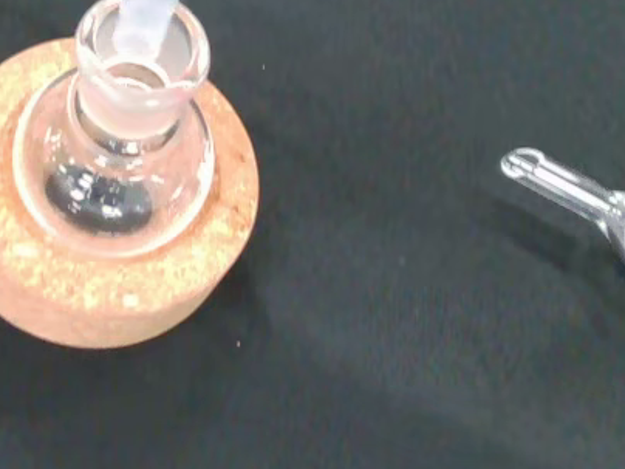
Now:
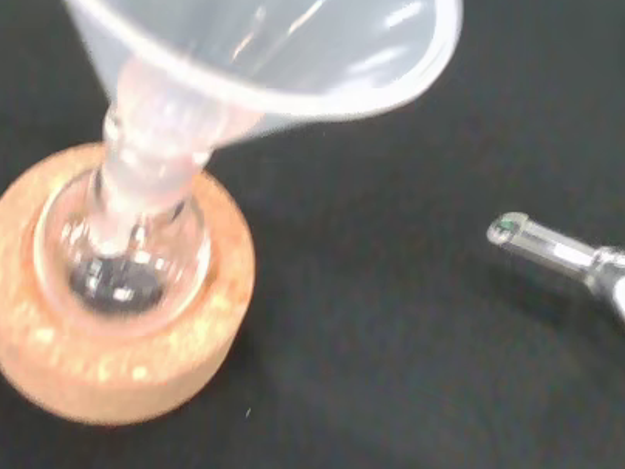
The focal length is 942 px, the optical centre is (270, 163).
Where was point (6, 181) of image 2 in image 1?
out of view
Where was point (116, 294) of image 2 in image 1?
[105, 210]
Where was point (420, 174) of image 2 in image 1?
[430, 95]
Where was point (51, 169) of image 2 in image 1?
[34, 61]
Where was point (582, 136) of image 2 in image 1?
[599, 68]
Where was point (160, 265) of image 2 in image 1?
[155, 179]
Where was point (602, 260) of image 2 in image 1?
[617, 204]
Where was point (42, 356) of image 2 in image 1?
[20, 275]
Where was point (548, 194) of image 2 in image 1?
[562, 127]
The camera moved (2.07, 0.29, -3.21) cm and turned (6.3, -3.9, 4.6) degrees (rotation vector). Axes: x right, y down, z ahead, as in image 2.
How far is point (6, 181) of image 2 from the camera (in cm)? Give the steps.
Match in image 1: out of view, so can't triangulate
Estimated depth ≈ 31.0 cm
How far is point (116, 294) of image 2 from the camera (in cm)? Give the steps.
Match in image 1: (105, 210)
Lens distortion: small
Corrected for the turn = (105, 210) rotated by (-6.3, 3.9, -4.6) degrees = (177, 324)
Shift in x = 177 − 116 = 61 px
Pixels from centre = 177 − 270 = -93 px
Depth = (focal length × move right − pixels from centre × move ahead) / shift = (942 × 2.07 − (-93) × (-3.21)) / 61 = (1949.94 − 298.53) / 61 = 1651.41 / 61 = 27.1 cm
